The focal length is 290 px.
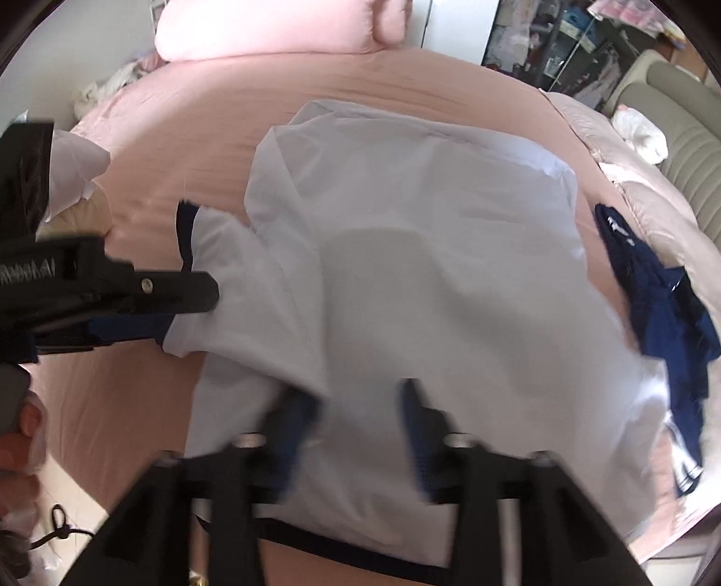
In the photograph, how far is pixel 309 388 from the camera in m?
0.097

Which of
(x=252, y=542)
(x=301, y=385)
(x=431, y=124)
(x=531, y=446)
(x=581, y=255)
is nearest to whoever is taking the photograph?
(x=252, y=542)

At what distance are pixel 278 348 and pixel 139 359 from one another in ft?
0.406

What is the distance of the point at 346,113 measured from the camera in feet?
1.044

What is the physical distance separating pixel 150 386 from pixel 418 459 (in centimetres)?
16.5

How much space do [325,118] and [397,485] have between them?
361 mm

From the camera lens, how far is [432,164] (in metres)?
0.272

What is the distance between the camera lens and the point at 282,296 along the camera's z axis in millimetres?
126

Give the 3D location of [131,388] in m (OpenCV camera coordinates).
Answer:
(-0.150, 0.060, 0.137)

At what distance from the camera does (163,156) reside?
11.15 inches

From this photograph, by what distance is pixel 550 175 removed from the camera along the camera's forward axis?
29.4 centimetres

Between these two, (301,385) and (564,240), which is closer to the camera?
(301,385)

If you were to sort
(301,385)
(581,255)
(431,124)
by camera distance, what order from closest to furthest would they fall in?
(301,385), (581,255), (431,124)

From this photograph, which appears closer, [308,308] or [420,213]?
[308,308]

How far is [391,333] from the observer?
15.1 cm

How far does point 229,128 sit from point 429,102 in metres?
0.329

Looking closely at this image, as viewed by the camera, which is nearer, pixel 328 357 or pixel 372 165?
pixel 328 357

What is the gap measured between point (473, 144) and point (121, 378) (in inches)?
16.78

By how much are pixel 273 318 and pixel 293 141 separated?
0.220 meters

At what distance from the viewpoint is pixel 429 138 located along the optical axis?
0.990 feet

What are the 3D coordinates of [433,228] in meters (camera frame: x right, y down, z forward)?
(0.056, -0.051, 0.217)

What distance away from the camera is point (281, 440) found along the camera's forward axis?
67 mm

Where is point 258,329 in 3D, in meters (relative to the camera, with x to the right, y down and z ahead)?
(-0.042, 0.015, 0.113)
